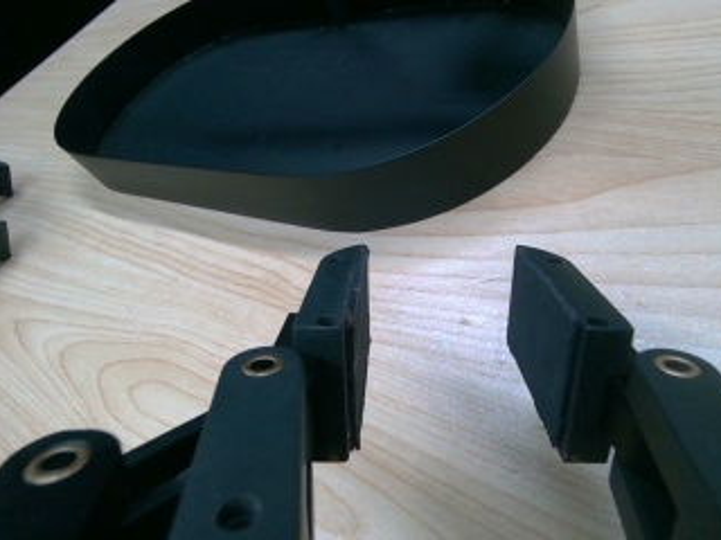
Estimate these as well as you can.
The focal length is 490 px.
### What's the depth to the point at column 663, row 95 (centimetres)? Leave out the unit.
16

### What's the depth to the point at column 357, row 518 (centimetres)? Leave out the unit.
12

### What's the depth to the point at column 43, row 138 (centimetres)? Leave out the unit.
38

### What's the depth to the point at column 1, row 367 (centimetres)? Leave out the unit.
22

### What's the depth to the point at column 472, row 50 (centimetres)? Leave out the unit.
22

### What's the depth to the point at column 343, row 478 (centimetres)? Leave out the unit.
13

